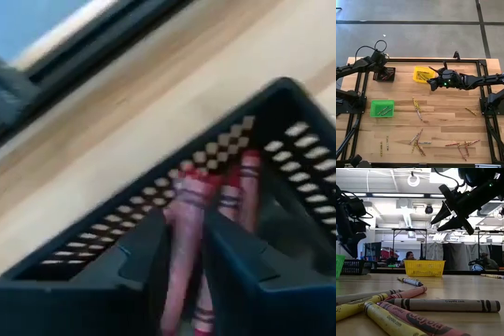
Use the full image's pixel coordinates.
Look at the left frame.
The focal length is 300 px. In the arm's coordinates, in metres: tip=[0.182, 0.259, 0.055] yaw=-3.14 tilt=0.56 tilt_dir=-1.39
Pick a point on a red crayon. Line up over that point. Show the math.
Red crayon: at (185, 234)
Spot straight below the gripper: (188, 225)
Offset right in the picture ≈ -0.001 m
Offset up in the picture ≈ -0.004 m
Picture right, in the arm's axes = (cos(yaw), sin(yaw)) = (cos(-3.14), sin(-3.14)) = (-1.000, -0.002)
Picture up, in the arm's axes = (-sin(yaw), cos(yaw)) = (0.002, -1.000)
Move = offset right × picture right + offset up × picture up = -0.001 × (-1.000, -0.002) + (-0.004) × (0.002, -1.000) = (0.001, 0.004) m
New position = tip + move = (0.182, 0.259) + (0.001, 0.004) = (0.183, 0.263) m
Distance to move = √(0.001² + 0.004²) = 0.004 m
Already lined up (within 0.02 m)? 0.004 < 0.02, so yes
